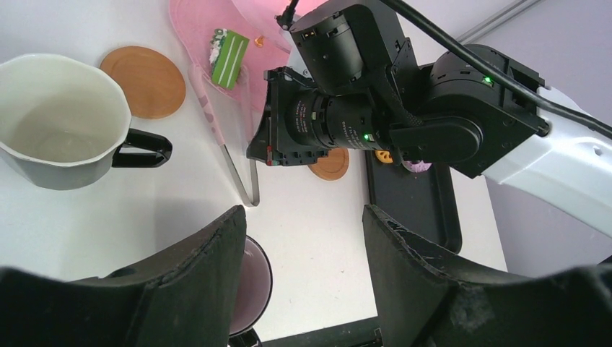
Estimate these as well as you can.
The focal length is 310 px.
The striped green pastry is how far from the camera? Depth: 38.9 cm.
I need to center on the striped green pastry. Shift left or right? Going by the photo, left.
